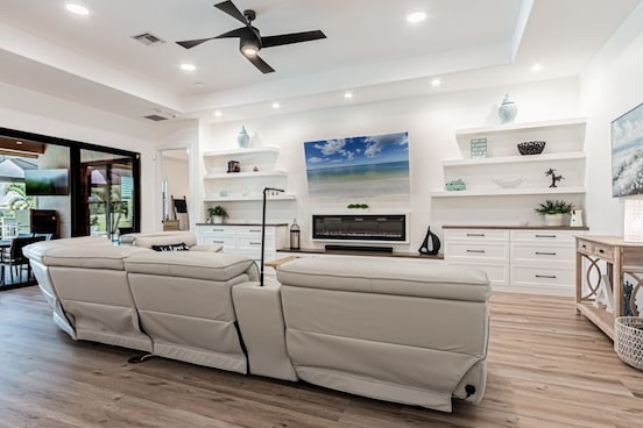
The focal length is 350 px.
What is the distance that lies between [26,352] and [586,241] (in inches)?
195

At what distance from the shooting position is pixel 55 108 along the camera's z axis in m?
5.50

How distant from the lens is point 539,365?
246 cm

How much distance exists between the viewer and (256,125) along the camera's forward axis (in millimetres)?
6639

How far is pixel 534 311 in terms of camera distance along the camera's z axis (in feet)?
12.3

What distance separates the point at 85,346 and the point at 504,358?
3312 millimetres

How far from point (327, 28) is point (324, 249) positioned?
11.0 feet

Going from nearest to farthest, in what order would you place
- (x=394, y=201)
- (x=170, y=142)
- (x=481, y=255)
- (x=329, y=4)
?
(x=329, y=4) < (x=481, y=255) < (x=394, y=201) < (x=170, y=142)

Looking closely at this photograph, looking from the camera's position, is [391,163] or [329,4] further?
[391,163]

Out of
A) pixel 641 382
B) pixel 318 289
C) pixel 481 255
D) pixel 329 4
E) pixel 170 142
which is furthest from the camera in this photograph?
pixel 170 142

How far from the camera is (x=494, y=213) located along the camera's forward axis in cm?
514

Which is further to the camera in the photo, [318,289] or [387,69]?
[387,69]

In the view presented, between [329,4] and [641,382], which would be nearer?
[641,382]

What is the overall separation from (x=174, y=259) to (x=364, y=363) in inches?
51.3

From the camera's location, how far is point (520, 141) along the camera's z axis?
5.04 m

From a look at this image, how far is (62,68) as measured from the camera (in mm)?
4416

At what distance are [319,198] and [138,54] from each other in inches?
134

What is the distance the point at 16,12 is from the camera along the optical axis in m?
3.63

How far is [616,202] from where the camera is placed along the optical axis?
3644 mm

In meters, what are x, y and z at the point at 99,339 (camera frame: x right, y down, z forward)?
(-1.78, 1.00, 2.74)

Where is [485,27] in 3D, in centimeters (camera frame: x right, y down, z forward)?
(188, -215, 406)

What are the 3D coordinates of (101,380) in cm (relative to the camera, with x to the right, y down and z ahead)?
(-144, 109, 224)

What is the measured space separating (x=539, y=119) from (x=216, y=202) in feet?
18.7
